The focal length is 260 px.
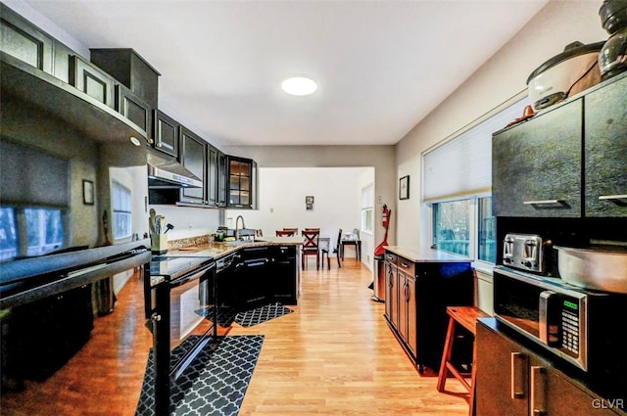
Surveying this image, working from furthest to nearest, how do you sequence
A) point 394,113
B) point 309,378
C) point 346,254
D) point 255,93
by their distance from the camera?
point 346,254
point 394,113
point 255,93
point 309,378

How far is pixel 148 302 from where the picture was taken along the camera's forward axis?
107 cm

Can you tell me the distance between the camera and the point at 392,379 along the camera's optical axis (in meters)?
2.03

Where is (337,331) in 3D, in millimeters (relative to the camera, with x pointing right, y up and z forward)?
(262, -1349, 2830)

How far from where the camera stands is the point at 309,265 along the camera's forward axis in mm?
6363

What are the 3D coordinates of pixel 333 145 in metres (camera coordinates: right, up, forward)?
(0.34, 1.06, 4.36)

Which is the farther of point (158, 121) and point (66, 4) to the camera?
point (158, 121)

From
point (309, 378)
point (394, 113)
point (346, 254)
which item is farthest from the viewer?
point (346, 254)

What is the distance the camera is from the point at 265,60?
1943mm

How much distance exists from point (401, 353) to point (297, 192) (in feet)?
18.0

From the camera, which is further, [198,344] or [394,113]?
[394,113]

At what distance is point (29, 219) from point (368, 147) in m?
4.26

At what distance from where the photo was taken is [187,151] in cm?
278

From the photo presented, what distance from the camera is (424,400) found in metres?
1.81

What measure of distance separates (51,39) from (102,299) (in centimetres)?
137

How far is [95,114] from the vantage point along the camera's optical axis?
0.76 m

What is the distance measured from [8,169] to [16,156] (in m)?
0.04

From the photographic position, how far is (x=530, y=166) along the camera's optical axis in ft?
3.61

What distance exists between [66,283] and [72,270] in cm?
5

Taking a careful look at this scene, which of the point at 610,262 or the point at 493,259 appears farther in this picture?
the point at 493,259

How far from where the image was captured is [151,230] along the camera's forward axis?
8.28 feet

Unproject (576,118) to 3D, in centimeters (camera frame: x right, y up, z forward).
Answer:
(92, 31, 91)

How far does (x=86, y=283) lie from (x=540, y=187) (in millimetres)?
1611
